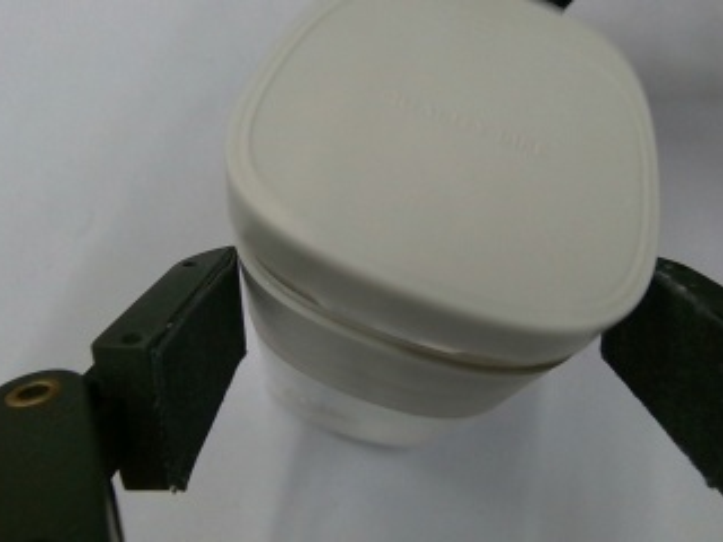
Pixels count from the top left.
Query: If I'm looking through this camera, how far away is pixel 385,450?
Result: ~17.2 cm
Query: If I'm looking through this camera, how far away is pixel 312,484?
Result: ~16.6 cm
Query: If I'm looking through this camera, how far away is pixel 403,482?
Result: ~16.9 cm
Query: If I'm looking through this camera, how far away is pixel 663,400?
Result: ~8.4 cm
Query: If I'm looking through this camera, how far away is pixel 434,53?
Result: ~9.0 cm
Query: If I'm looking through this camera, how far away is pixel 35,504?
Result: ~4.9 cm
